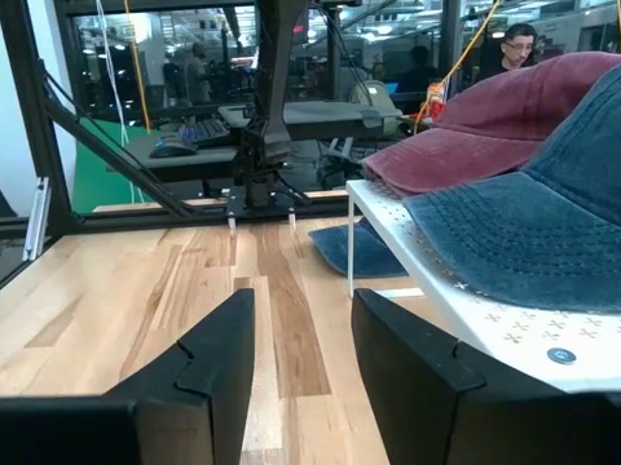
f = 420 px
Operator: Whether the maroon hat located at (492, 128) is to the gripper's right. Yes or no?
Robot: Yes.
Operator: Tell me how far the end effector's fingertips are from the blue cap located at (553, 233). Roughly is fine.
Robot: That's about 0.16 m.
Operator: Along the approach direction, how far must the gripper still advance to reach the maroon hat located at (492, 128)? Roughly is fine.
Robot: Roughly 0.26 m.
